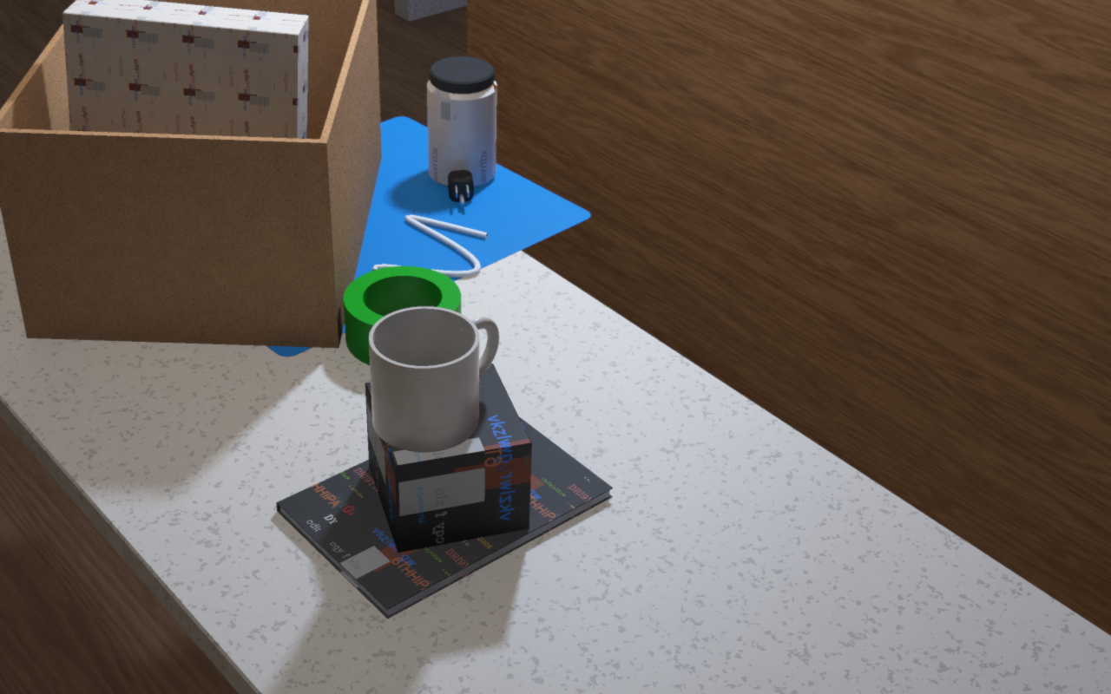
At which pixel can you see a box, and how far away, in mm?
(456, 478), 1155 mm

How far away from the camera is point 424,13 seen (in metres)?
4.093

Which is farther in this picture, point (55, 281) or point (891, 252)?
point (891, 252)

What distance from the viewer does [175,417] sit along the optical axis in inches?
52.45

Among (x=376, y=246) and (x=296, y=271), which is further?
(x=376, y=246)

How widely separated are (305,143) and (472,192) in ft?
1.265

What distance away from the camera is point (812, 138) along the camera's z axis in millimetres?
1676

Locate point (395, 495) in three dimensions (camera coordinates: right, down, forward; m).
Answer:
(-0.124, 0.115, 1.148)

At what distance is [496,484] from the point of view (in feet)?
3.841

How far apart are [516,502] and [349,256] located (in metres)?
0.408

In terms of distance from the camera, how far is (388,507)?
1192 mm

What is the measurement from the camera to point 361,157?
1561mm

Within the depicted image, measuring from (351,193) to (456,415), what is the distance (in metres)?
0.425

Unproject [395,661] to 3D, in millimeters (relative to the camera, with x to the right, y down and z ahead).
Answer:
(-119, 234, 1099)

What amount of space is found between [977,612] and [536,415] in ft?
1.388

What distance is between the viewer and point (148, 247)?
1367 mm

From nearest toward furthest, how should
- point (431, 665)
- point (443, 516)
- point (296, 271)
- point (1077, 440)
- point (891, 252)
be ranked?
1. point (431, 665)
2. point (443, 516)
3. point (296, 271)
4. point (1077, 440)
5. point (891, 252)

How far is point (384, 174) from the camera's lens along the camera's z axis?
5.654 ft

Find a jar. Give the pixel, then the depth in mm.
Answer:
(462,119), 1644 mm
